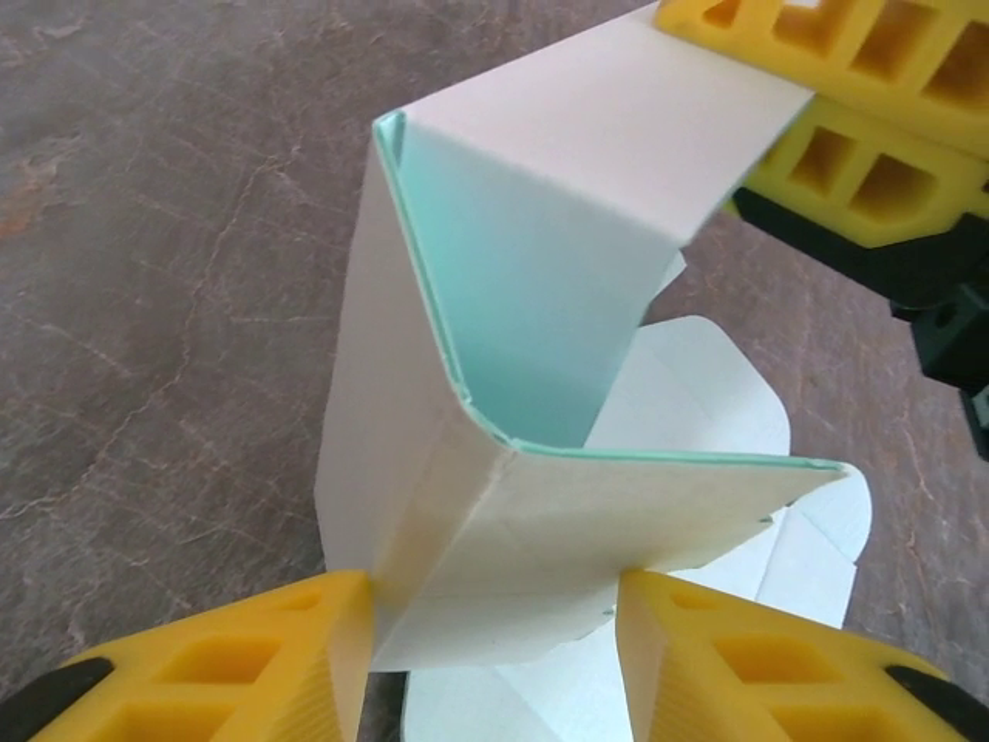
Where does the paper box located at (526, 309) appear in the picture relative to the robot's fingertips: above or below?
above
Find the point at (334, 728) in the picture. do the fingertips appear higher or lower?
higher
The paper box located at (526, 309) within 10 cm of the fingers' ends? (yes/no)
yes
